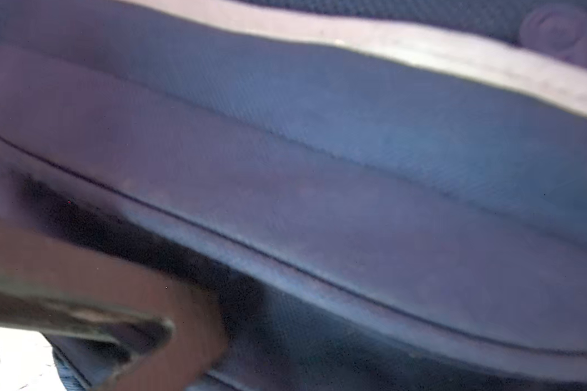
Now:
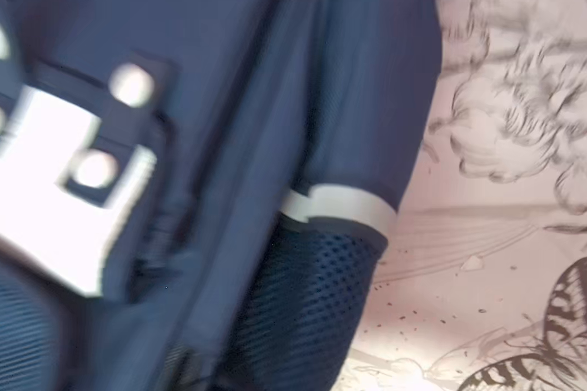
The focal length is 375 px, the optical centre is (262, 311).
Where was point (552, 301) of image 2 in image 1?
out of view
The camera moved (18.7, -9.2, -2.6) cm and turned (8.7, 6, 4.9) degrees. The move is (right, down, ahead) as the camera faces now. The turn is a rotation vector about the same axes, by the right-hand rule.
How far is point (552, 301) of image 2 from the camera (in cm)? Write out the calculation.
Match in image 1: out of view, so can't triangulate
Depth ≈ 18.4 cm
